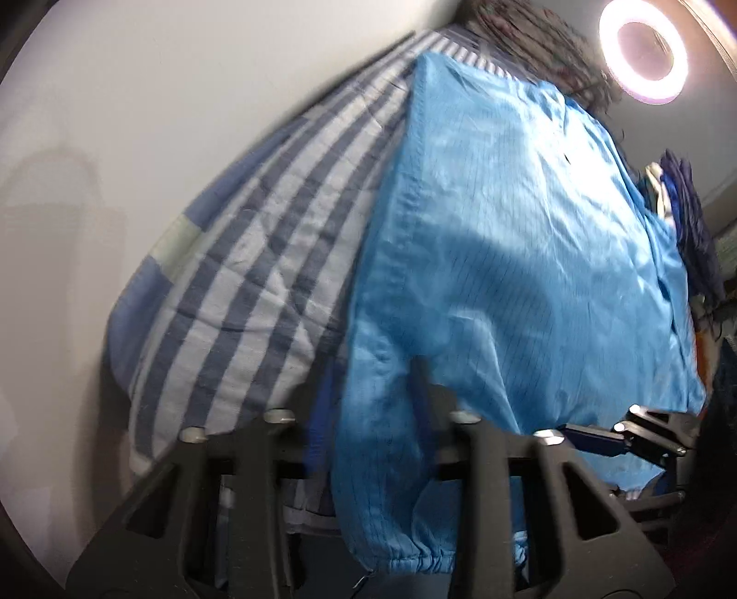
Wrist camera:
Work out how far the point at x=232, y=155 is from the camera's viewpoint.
16.6 cm
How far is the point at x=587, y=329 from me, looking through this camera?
18.3 cm
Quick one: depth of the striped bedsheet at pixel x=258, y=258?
13.2 cm
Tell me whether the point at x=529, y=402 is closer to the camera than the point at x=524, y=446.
nope
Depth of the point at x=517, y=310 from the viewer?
15.4 cm
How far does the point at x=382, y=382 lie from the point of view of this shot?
12.2 cm
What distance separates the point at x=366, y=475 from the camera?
10.5 cm
